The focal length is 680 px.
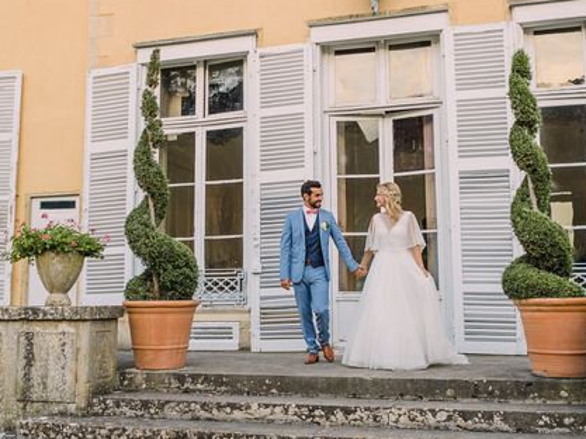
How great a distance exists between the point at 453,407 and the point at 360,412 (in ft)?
1.68

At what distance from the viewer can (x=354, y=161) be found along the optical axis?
6.53 meters

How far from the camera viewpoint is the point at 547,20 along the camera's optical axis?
587 cm

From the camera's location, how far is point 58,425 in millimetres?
4115

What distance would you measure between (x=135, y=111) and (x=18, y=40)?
5.96 feet

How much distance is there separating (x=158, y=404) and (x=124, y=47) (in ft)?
14.2

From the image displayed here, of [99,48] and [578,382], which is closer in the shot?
[578,382]

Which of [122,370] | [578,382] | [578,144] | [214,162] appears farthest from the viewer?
[214,162]

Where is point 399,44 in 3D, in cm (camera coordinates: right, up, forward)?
(103, 169, 650)

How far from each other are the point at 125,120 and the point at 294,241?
8.64 feet

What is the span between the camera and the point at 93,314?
4395mm

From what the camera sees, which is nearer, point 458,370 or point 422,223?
point 458,370

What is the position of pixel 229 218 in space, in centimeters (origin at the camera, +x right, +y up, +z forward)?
(-62, 1, 679)

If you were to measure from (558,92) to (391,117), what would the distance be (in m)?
1.53

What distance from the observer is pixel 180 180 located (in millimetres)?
7005

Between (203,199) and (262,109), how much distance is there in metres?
1.08

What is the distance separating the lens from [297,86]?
21.4 feet

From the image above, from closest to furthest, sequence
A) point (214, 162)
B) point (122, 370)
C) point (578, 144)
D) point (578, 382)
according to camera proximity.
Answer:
point (578, 382) < point (122, 370) < point (578, 144) < point (214, 162)

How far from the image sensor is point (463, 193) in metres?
5.95

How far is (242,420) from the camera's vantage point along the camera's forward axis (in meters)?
3.99

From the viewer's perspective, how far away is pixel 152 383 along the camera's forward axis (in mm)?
4551

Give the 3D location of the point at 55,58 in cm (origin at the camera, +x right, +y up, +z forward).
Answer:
(-259, 176, 752)
